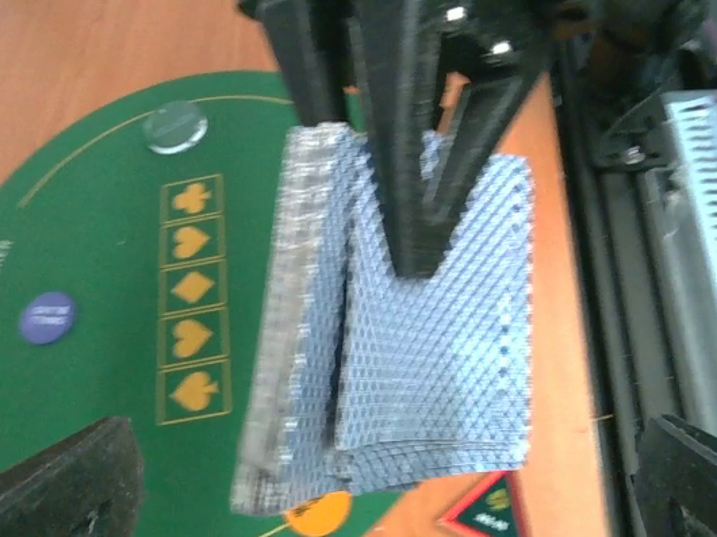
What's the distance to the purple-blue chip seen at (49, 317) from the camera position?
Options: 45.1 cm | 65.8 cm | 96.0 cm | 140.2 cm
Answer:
45.1 cm
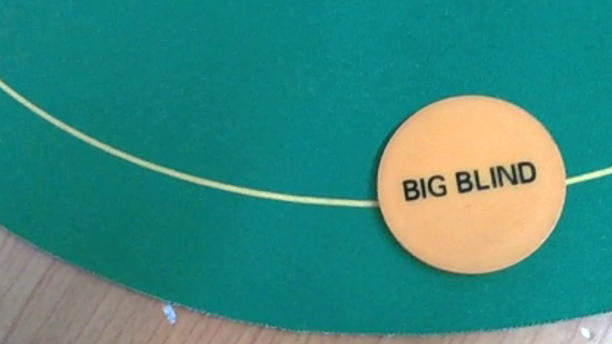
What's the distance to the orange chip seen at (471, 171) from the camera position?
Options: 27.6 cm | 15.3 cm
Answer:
15.3 cm
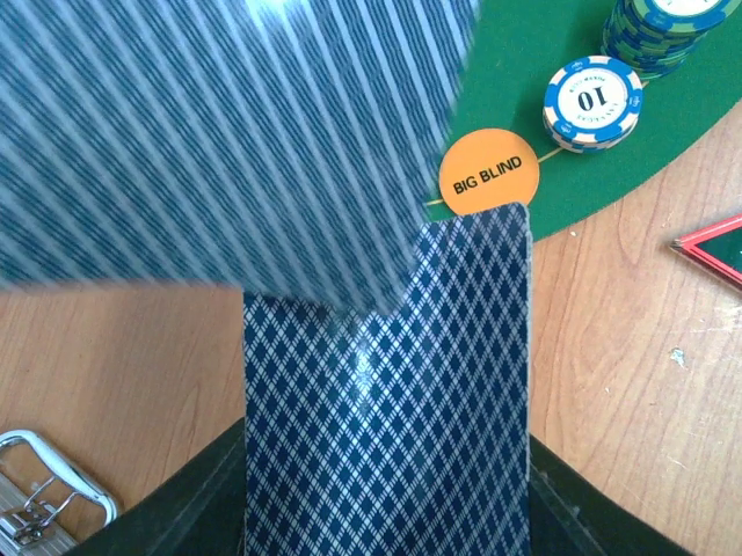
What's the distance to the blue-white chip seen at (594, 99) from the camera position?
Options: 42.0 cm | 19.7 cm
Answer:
19.7 cm
